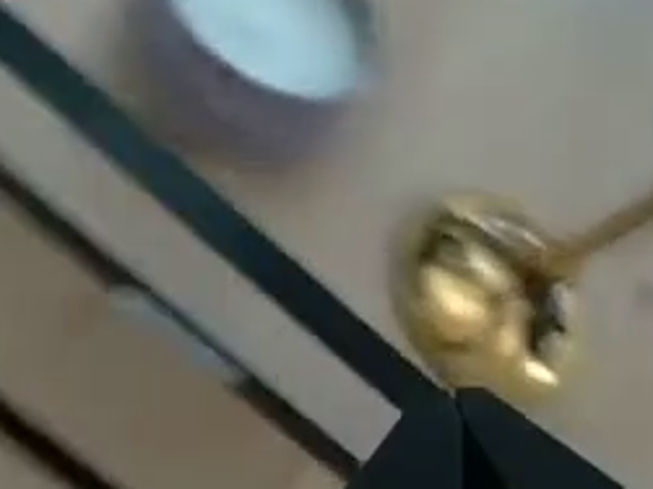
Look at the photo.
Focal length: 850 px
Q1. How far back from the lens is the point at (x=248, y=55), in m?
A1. 0.204 metres

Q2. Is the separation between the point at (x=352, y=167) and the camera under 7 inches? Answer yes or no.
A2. no

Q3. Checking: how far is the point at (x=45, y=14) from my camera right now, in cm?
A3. 20.9 centimetres

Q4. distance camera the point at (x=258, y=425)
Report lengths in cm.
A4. 35.5 centimetres

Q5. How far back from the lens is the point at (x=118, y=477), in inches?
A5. 12.5 inches

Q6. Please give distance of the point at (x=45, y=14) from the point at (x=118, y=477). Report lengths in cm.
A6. 18.0 centimetres

